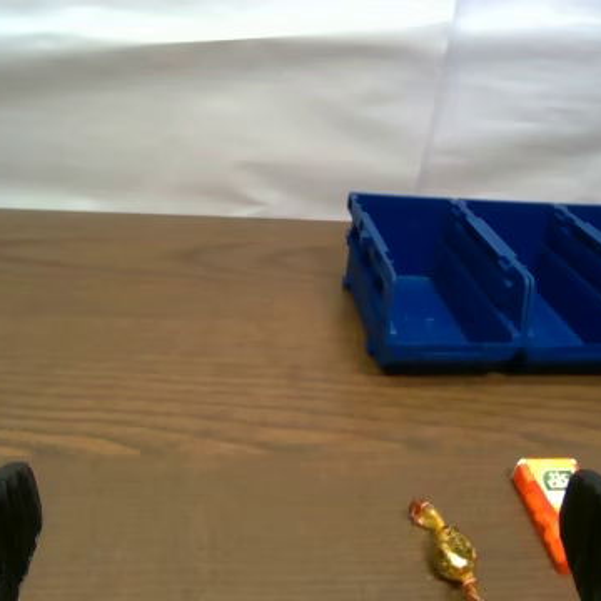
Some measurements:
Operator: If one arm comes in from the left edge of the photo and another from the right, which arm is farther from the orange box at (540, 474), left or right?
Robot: left
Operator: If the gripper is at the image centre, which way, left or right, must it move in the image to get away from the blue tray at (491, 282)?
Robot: left
